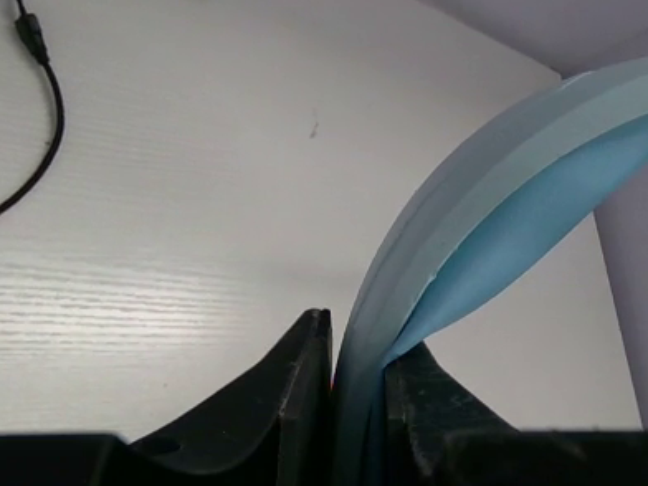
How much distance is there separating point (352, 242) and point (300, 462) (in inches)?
16.68

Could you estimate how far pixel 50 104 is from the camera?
1.266 feet

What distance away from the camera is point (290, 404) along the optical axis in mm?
91

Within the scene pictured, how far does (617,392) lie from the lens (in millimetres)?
703

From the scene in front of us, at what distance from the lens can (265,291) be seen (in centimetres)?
44.4

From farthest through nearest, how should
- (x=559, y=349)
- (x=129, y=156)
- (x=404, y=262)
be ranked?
(x=559, y=349), (x=129, y=156), (x=404, y=262)

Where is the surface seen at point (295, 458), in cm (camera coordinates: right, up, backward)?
(-0.4, -2.8, -8.4)

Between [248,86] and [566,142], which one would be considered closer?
[566,142]

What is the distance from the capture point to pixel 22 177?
36.4 cm

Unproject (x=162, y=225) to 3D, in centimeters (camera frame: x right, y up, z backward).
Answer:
(-9.9, 1.1, -41.0)

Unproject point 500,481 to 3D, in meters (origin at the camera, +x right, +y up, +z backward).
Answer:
(0.009, -0.012, -0.032)

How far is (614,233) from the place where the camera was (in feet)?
2.592

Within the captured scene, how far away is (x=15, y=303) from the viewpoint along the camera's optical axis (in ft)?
1.129

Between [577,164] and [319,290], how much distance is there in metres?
0.370

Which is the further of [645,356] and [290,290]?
[645,356]

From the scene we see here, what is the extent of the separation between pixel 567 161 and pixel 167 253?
0.329m

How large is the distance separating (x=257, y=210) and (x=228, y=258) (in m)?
0.045

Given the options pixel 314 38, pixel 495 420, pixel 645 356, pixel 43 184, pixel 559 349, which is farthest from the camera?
pixel 645 356

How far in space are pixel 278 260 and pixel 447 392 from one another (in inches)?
14.51

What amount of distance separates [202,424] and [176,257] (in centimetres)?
33.4

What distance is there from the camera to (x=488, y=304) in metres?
0.596

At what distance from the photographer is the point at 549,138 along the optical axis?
10.2 cm
